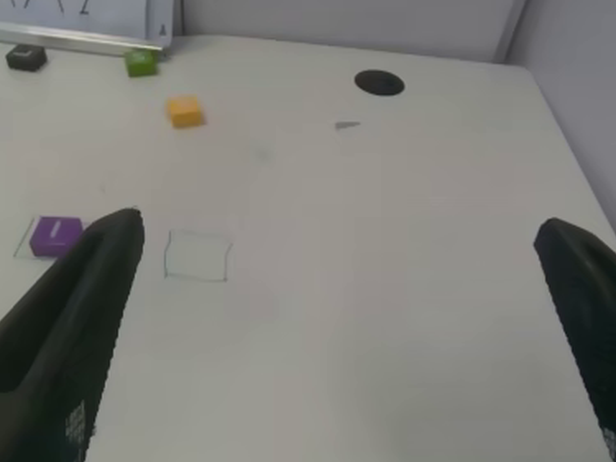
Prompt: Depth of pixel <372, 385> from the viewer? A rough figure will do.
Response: About 347 mm.

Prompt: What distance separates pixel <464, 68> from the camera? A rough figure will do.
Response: About 686 mm.

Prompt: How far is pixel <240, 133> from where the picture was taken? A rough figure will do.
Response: About 535 mm.

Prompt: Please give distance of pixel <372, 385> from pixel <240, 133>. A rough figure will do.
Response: About 294 mm.

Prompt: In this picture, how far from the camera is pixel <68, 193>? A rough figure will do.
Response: About 450 mm.

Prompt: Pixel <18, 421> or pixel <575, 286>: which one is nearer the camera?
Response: Pixel <18, 421>.

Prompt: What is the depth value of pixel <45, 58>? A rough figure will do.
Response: About 590 mm.

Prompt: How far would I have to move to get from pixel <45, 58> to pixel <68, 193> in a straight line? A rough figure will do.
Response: About 229 mm.

